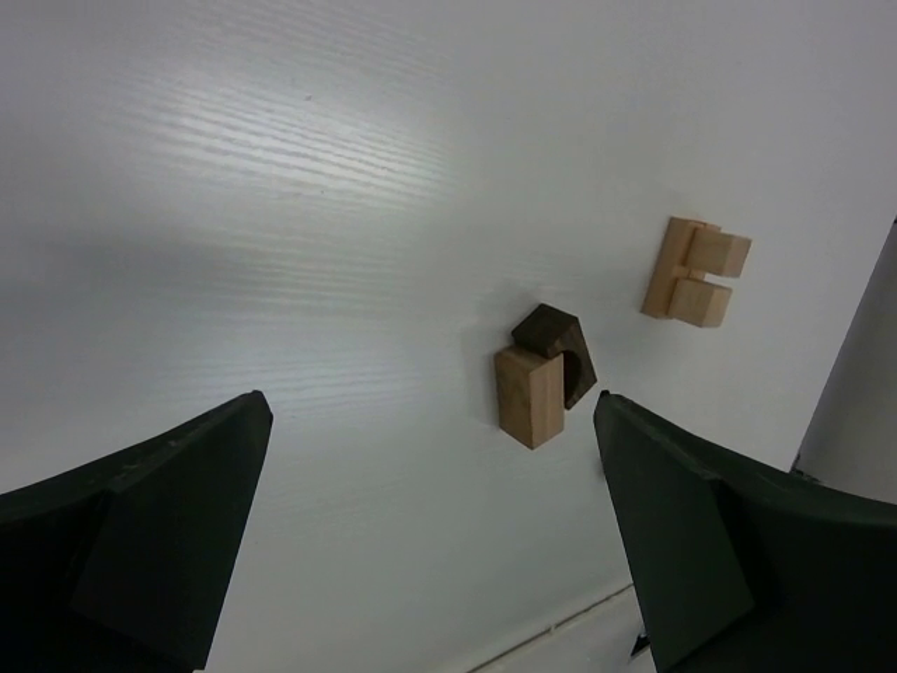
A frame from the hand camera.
If the tan cube at (530,379) were pushed sideways until it fit snugly against the light tan block at (718,253), which way would it travel in the photo, left or right?
Right

Were the photo printed and hung upside down on a wall, which of the tan cube at (530,379) or the light tan block at (718,253) would be seen nearer the ceiling?
The tan cube

Counting sideways only, which of the light tan block at (718,253) or the tan cube at (530,379) sits farther from the right side of the frame?
The tan cube

In a Cartesian frame with y pointing up over the image, would subtracting the y of the tan cube at (530,379) from the y of the light tan block at (718,253) give a positive or negative number?
Positive

